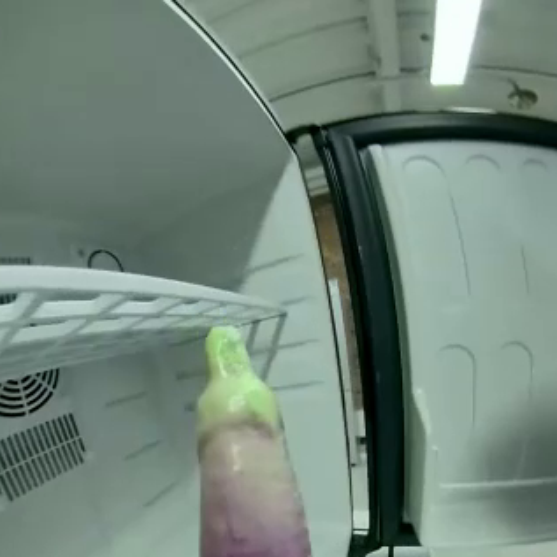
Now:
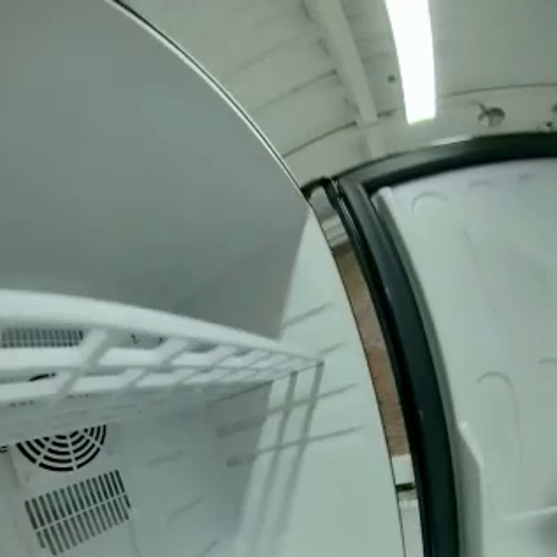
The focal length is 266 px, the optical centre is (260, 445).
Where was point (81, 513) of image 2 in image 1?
[36, 458]
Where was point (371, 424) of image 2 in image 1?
[330, 380]
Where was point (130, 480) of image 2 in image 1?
[85, 423]
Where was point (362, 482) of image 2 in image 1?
[317, 435]
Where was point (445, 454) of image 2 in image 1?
[398, 416]
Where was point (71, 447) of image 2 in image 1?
[23, 392]
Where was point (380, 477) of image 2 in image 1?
[334, 432]
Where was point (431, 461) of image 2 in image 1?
[383, 422]
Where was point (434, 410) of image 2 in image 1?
[392, 373]
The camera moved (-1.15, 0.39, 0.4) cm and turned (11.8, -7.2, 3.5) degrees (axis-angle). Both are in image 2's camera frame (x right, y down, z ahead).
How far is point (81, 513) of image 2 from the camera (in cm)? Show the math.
Match in image 1: (36, 458)
Lens distortion: too large to triangulate
Depth by eye ≈ 19.3 cm
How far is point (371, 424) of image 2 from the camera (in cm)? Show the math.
Match in image 1: (330, 380)
Lens distortion: small
Corrected for the turn = (330, 380) rotated by (-11.8, 7.2, -3.5) degrees = (362, 429)
Parallax in x = 362 − 371 = -9 px, too small to triangulate
Depth by eye ≈ 24.8 cm
